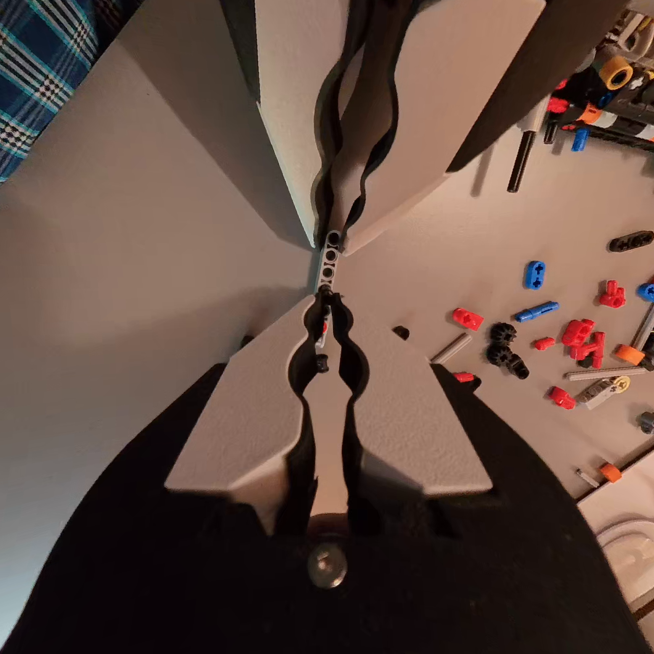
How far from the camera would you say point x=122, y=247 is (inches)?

about 5.8 in

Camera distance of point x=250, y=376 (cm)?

about 8.9 cm

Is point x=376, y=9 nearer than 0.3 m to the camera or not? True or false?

true

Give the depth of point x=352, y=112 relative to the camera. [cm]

about 14.6 cm

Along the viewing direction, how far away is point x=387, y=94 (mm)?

about 145 mm

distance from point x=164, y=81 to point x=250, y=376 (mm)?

about 122 mm

